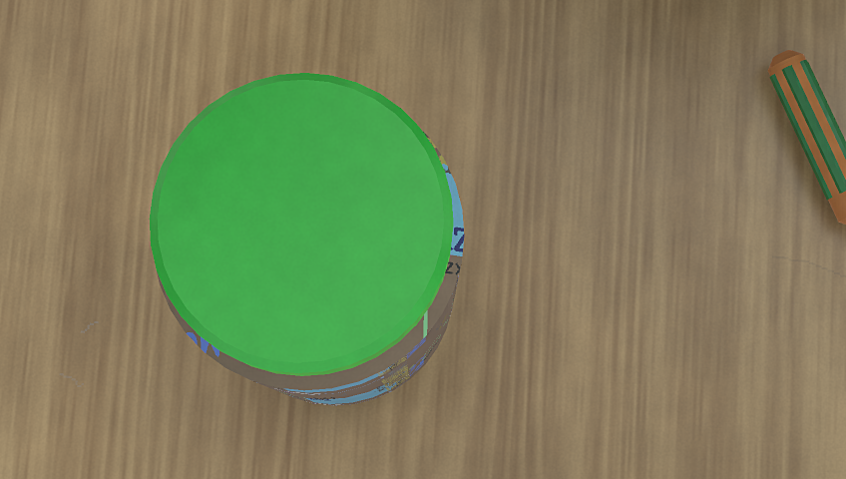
> In this photo, does the jar located at (x=309, y=238) lie less than 60 centimetres from the point the shot was taken from? (Y/N)
Y
> I want to know how far the spot at pixel (x=254, y=346) is from the camera. Spell it out.
twenty-nine centimetres
> How far does the camera sit from the spot at pixel (x=763, y=187)? Spell it out.
forty-three centimetres
> Estimate the distance between the camera and the spot at pixel (x=56, y=326). Spell it out.
forty-two centimetres
> Range to the spot at pixel (x=358, y=327)? Spell it out.
twenty-nine centimetres
> How much farther from the viewer is the spot at pixel (x=661, y=307) than the spot at pixel (x=224, y=225)? Spell it out.
thirteen centimetres
> the depth at the spot at pixel (x=325, y=195)? Spell it out.
thirty centimetres
